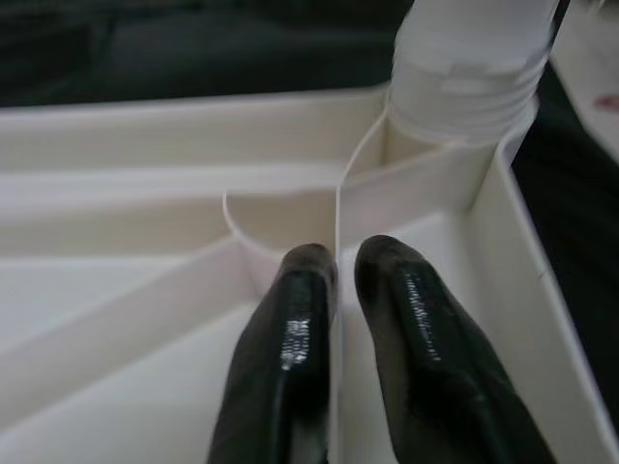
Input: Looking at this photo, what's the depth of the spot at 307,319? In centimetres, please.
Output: 6.8 cm, roughly.
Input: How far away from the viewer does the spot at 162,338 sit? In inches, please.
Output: The camera is 5.6 in from the spot at 162,338.
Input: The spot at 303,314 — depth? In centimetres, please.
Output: The camera is 6.5 cm from the spot at 303,314.
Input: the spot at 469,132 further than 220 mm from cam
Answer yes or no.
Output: No.
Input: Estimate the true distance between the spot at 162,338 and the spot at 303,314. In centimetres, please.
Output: About 9.7 cm.
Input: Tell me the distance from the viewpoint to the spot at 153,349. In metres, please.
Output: It's roughly 0.142 m from the lens.
